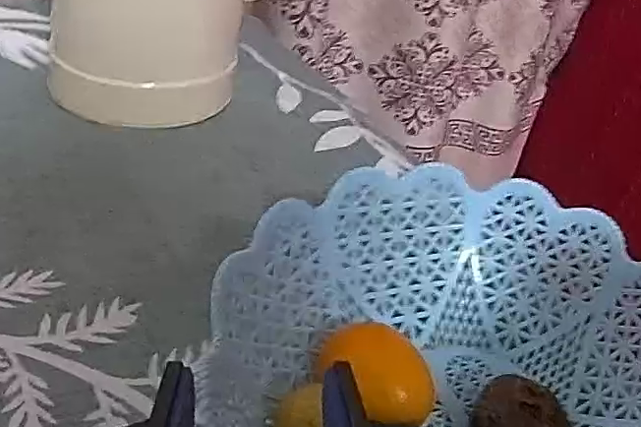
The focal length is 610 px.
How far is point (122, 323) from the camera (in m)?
0.237
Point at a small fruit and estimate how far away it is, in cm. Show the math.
Pixel: (393, 378)
Endpoints: (332, 333), (429, 412)
Size in pixels = √((429 - 332)² + (412 - 333)²) = 125 px
True size ≈ 4.3 cm
Distance = focal length × true size / size in pixels = 610 × 4.3 / 125 = 21.0 cm
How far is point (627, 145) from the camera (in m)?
0.869
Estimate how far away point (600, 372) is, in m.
0.228
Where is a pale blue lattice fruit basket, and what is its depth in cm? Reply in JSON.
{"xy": [496, 280], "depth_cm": 25.6}
